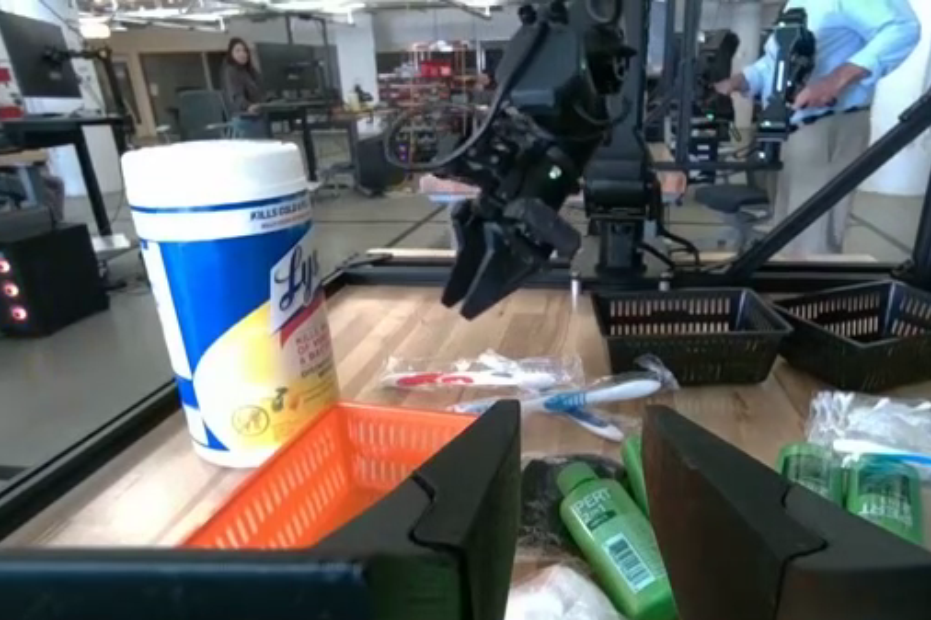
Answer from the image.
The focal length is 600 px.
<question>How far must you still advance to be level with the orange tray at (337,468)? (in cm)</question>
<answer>22.7 cm.</answer>
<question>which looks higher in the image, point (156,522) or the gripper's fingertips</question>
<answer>The gripper's fingertips.</answer>
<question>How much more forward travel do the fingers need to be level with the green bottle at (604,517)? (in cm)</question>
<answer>16.7 cm.</answer>
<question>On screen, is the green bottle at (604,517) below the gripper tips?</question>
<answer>Yes.</answer>
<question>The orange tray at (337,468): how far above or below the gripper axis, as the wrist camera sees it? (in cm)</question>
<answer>15.1 cm down.</answer>
